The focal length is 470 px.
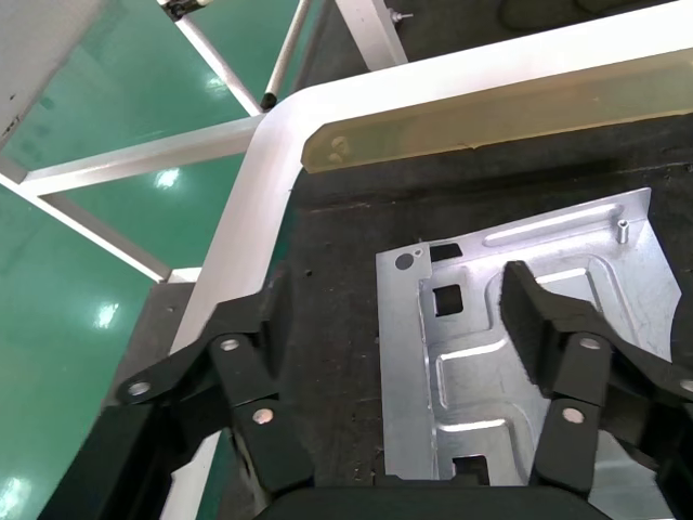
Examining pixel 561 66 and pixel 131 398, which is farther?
pixel 561 66

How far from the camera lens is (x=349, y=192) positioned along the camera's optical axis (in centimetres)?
27.8

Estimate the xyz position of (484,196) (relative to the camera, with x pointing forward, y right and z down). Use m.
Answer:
(0.234, 0.069, -0.032)

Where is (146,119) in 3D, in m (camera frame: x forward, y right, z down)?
(1.038, -0.429, -0.302)

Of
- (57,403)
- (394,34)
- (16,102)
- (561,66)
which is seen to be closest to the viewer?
(16,102)

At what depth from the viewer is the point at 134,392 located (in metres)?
0.107

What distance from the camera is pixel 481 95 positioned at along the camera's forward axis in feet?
0.882

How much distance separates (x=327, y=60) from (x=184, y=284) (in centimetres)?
66.0

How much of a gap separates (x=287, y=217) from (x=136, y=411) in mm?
205

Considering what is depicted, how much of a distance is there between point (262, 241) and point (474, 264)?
0.178m

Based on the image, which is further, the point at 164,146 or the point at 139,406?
the point at 164,146

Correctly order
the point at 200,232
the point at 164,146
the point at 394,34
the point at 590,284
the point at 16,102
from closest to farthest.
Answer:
the point at 16,102
the point at 590,284
the point at 394,34
the point at 164,146
the point at 200,232

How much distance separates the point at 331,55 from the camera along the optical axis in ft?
3.901

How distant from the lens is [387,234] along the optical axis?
0.249 meters

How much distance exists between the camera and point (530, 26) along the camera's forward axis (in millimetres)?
900

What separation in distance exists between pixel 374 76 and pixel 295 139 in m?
0.088

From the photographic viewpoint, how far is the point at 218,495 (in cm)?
22.9

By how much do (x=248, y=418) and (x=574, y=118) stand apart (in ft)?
0.724

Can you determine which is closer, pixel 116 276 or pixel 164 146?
pixel 164 146

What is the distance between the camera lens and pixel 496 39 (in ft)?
3.031

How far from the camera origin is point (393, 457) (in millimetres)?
188

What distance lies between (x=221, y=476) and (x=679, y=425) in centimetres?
20.6

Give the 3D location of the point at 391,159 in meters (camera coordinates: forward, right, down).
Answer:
(0.275, 0.027, -0.058)
